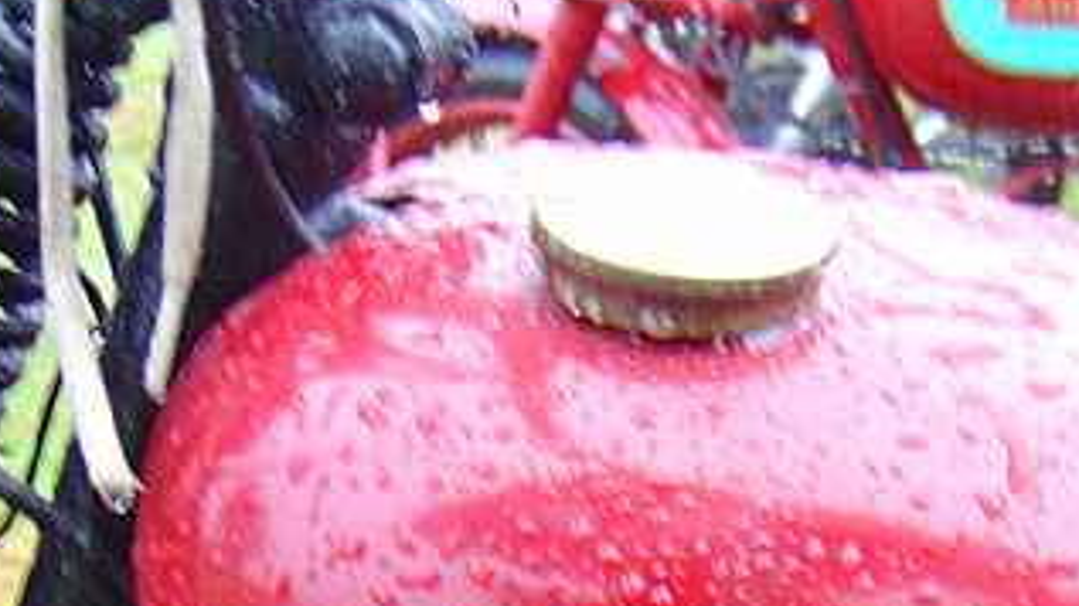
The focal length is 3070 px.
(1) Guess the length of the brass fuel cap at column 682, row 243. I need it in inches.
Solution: That's around 2.5in.
